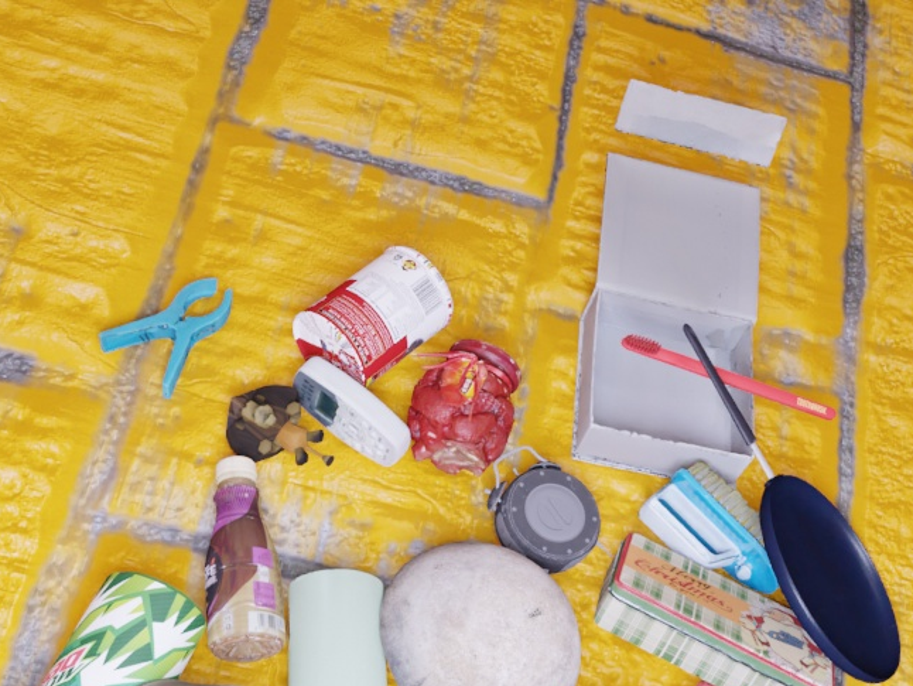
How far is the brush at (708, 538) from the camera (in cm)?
115.9
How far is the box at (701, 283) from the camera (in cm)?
125.1
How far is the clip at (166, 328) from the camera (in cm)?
113.3
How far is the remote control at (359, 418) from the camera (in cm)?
111.9
